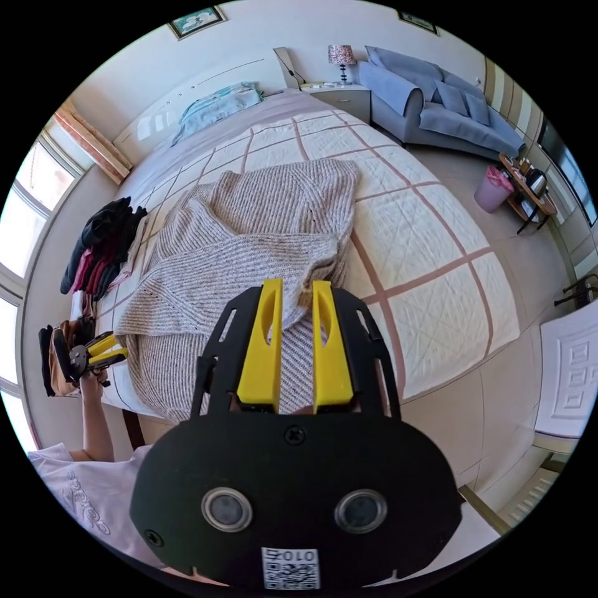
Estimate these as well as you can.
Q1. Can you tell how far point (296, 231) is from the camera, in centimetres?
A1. 27.6 cm

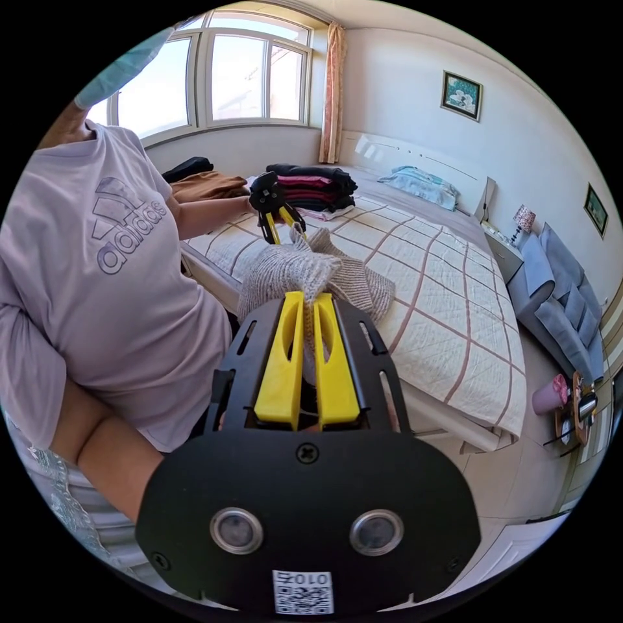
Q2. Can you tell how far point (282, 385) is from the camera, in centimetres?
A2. 6.8 cm

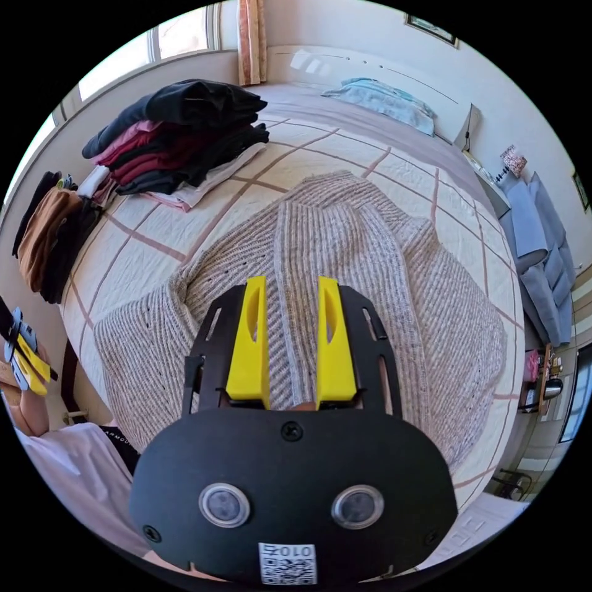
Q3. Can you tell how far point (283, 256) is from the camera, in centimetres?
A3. 19.8 cm

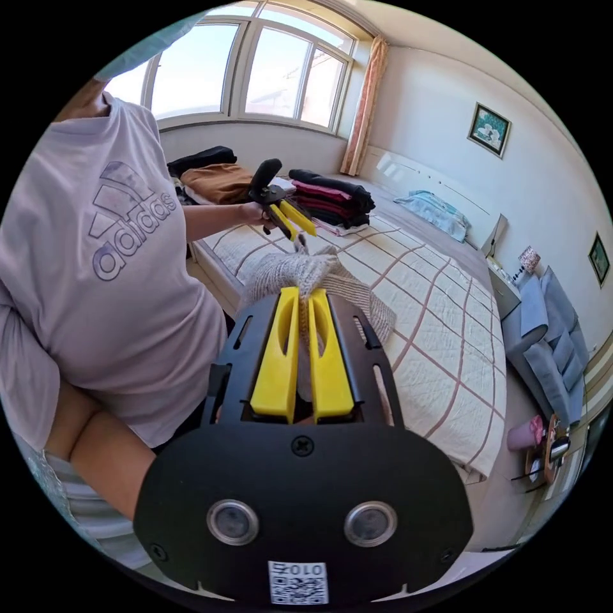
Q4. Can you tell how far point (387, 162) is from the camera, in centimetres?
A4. 168.9 cm

